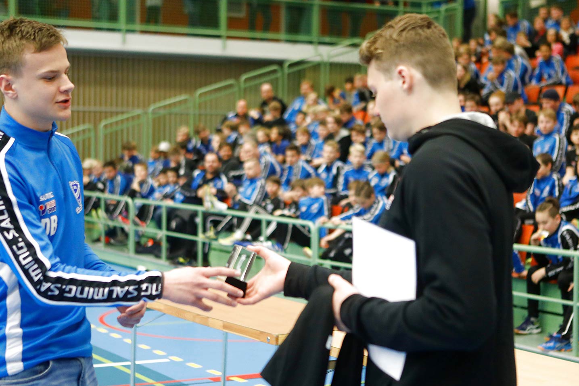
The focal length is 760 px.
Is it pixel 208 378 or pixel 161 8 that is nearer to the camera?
pixel 208 378

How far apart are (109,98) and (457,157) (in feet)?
57.9

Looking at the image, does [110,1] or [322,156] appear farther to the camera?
[110,1]

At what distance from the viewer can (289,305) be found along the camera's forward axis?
5.08 m

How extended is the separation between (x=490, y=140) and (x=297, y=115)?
1242 centimetres

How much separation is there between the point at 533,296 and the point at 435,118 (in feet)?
18.2

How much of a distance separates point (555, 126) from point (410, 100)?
26.7 ft

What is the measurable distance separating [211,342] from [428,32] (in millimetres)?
6312

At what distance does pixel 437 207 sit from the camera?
158 cm

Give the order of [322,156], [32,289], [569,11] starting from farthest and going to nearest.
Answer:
[569,11] > [322,156] > [32,289]

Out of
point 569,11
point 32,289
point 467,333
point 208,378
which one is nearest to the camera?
point 467,333

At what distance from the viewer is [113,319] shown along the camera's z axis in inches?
341

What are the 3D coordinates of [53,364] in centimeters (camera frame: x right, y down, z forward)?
(-70, 51, 227)

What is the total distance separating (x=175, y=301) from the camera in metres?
2.24

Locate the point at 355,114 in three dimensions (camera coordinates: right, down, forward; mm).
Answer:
(1242, -1490, 14447)

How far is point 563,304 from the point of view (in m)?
7.01

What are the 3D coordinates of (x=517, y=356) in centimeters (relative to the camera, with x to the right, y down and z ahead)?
(118, 84, 395)

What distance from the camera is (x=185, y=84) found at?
19243 mm

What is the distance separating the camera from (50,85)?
2333 millimetres

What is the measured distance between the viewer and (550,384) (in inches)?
129

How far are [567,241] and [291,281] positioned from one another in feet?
19.2

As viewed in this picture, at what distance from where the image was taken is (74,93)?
18.0m

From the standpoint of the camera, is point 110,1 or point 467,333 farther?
point 110,1
